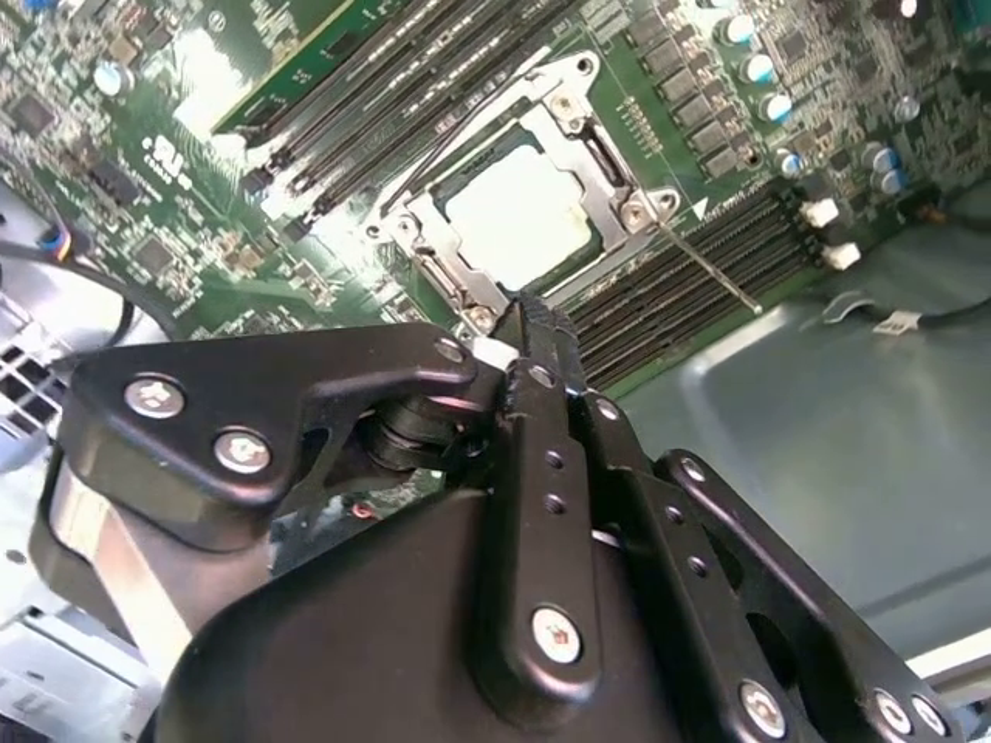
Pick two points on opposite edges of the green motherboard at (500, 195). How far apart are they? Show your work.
Physical size: about 31.5 cm
Edges: (54, 195), (909, 195)
Apparent size = 909 - 54 = 855 px
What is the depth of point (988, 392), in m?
0.167
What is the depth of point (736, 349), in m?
0.250
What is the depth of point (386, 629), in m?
0.062
